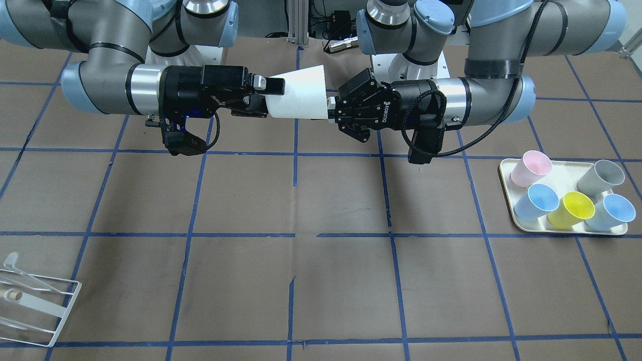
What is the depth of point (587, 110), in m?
1.101
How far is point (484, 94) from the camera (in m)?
0.511
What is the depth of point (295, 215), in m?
0.878
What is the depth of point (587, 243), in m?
0.876
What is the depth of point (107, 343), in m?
0.717
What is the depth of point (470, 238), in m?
0.867
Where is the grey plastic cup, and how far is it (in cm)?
(599, 179), 89.2 cm
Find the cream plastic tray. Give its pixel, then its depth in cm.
(512, 191), 93.6 cm
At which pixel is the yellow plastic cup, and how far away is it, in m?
(575, 206), 0.874 m
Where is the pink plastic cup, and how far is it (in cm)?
(533, 165), 93.4 cm
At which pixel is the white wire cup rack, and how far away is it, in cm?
(68, 300), 74.6 cm
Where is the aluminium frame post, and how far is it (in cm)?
(297, 10), 109.2 cm
